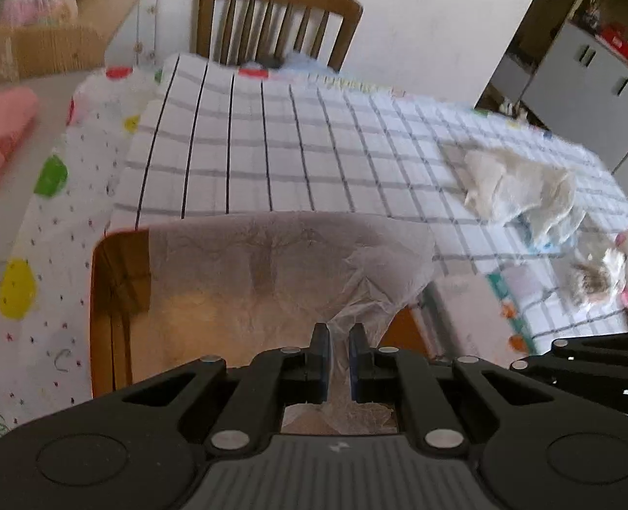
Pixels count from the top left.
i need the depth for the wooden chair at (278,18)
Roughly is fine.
90 cm
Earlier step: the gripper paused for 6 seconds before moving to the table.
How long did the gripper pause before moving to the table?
6 seconds
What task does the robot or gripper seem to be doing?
It seems to be moving a thin, see-through sheet at the brown container.
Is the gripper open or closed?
Nearly closed
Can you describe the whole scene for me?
A black gripper is at work over a table covered with a white checked cloth and a spotted covering. In front of it are a brown, open box-like container and a thin, see-through whitish sheet, with a crumpled white item and other small things off to the right. A wooden chair and grey cabinets are in the background.
